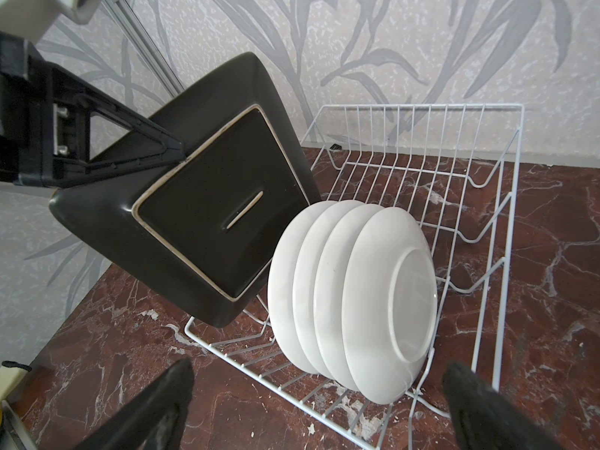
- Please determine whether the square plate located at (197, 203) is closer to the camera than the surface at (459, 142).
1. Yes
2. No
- 1. Yes
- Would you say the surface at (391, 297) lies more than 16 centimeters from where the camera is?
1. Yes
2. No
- 1. Yes
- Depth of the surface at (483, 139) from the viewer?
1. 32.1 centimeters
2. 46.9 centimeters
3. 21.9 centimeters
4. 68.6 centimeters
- 2. 46.9 centimeters
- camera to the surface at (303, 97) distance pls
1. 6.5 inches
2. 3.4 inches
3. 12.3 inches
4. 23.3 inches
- 4. 23.3 inches
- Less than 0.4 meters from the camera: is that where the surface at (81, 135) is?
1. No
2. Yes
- 2. Yes
